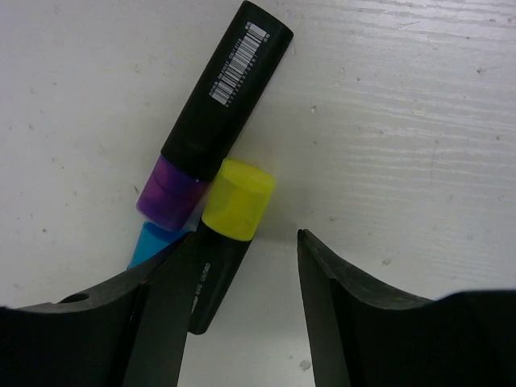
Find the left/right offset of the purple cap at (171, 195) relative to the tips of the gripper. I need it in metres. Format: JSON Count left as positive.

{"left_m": 0.036}

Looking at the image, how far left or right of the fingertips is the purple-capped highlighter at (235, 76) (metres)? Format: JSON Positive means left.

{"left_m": 0.004}

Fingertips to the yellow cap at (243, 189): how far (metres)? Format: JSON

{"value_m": 0.023}

